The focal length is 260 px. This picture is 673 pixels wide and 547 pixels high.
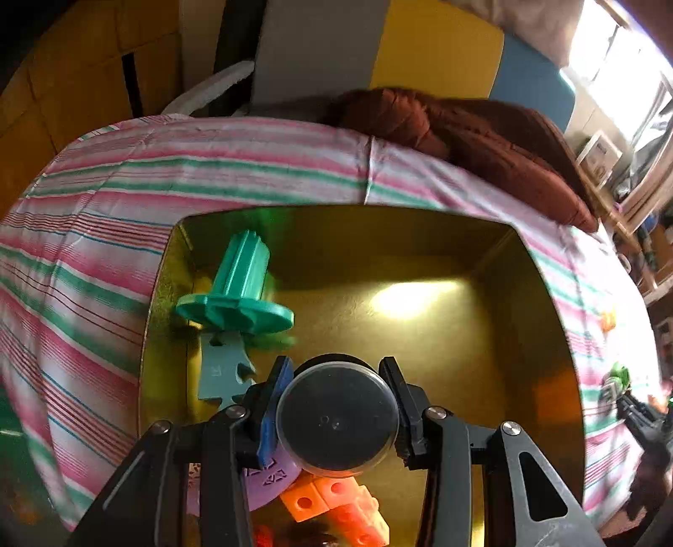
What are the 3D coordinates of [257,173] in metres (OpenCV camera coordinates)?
(-0.081, -0.128, 0.243)

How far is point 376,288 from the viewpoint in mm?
196

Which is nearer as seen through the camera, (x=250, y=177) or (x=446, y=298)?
(x=446, y=298)

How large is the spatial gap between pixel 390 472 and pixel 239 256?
169mm

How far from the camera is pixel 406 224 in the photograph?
18.3 centimetres

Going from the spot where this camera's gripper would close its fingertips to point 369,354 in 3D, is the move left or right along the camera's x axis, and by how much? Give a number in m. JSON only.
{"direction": "right", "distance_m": 0.025}

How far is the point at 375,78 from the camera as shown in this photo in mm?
568

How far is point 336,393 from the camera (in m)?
0.09

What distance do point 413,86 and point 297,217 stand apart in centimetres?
75.4

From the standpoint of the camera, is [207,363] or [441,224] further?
[441,224]

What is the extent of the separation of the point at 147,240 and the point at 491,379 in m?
0.32

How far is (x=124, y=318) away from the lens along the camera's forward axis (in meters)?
0.16

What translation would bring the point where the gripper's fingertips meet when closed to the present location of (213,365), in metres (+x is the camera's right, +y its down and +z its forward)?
(-0.069, 0.006, 0.004)

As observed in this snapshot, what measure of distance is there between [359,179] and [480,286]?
0.16 metres

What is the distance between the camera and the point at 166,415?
11.0cm

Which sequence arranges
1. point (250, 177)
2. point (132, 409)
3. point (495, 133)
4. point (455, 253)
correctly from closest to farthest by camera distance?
1. point (132, 409)
2. point (455, 253)
3. point (250, 177)
4. point (495, 133)

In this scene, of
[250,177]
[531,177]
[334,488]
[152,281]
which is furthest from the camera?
[531,177]

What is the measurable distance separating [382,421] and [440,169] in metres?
0.32

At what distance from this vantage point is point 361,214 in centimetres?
17.1

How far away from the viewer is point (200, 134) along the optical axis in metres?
0.27

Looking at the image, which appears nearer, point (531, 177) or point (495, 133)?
point (531, 177)

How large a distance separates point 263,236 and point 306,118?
0.71 meters

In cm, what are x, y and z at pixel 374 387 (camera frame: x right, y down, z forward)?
(1.4, 3.3, 8.6)

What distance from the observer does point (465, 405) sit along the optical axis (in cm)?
16.2

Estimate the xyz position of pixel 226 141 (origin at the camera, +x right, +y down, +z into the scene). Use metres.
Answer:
(-0.138, -0.197, 0.269)

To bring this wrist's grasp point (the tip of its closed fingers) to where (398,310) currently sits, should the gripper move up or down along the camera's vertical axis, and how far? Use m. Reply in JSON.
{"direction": "up", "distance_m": 0.023}

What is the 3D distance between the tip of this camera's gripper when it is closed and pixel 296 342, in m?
0.05
